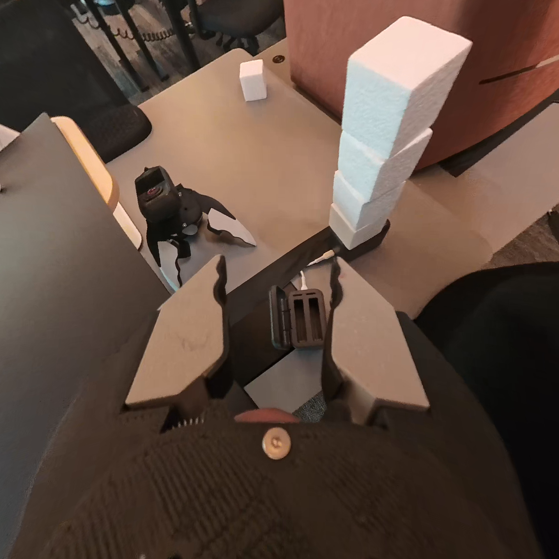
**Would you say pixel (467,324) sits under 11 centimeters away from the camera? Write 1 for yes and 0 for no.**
0

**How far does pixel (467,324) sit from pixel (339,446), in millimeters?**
265 millimeters

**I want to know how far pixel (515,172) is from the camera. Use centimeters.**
42.6 centimeters

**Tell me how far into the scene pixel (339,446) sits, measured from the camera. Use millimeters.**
49 millimeters

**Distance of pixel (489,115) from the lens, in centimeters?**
35.8 centimeters

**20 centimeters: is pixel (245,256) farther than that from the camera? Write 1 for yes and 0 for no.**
1

